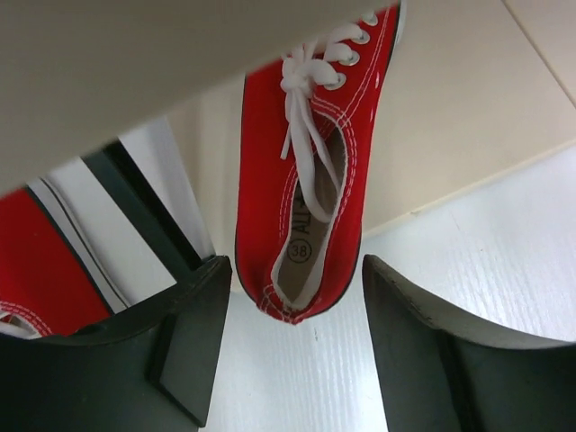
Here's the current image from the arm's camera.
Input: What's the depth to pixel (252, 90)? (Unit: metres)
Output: Approximately 0.168 metres
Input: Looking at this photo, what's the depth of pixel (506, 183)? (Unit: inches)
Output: Approximately 8.8 inches
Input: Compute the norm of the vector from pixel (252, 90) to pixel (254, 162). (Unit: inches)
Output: Approximately 1.4 inches
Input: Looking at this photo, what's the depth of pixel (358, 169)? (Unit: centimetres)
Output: Approximately 14.3 centimetres
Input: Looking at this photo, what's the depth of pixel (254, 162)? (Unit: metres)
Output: Approximately 0.162 metres
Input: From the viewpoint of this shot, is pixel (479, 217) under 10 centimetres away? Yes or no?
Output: No
